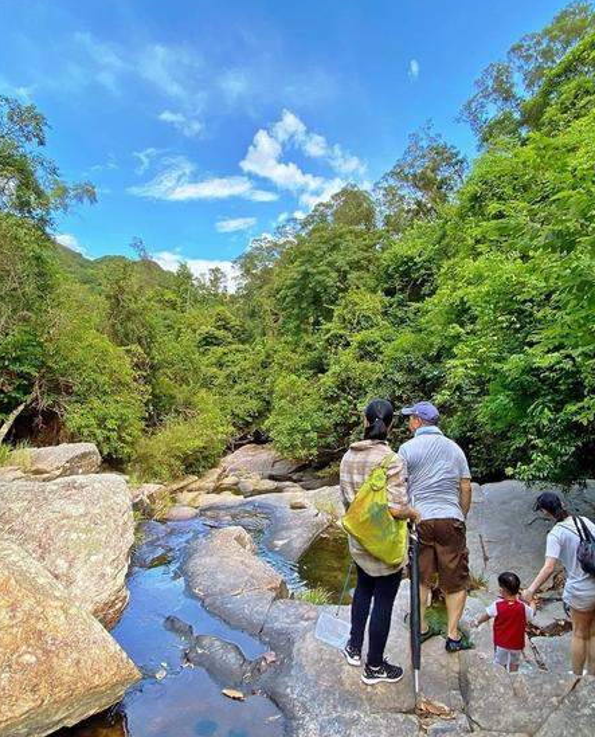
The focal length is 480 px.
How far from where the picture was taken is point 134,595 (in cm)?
662

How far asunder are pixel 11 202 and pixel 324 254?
551 inches

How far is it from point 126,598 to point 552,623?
468 centimetres

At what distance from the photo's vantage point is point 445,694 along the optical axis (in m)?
3.80

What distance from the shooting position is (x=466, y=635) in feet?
15.3

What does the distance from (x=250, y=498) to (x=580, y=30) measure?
27672mm

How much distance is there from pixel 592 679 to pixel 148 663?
388 cm

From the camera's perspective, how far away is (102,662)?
3.86 meters

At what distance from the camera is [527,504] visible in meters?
7.73

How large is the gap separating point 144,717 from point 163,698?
26cm

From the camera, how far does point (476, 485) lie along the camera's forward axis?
9.12 metres

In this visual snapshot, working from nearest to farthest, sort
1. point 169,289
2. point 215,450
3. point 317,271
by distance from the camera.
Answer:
point 215,450 → point 317,271 → point 169,289

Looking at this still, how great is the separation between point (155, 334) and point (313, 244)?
963 cm

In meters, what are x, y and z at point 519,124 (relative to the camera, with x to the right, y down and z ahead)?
(10.40, -11.51, 22.11)

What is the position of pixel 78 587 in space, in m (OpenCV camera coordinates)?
(-2.33, 2.32, 5.22)

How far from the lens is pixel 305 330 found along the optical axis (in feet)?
80.5

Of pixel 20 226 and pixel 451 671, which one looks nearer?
pixel 451 671

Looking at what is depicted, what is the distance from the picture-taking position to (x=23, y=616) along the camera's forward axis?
3.72 metres

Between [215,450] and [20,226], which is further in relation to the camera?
[215,450]

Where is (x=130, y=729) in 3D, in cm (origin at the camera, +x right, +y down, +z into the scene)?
(-131, 283, 391)

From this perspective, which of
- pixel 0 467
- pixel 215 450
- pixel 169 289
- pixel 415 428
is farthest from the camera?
pixel 169 289

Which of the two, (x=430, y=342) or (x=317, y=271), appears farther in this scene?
(x=317, y=271)

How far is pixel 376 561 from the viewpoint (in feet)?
12.1
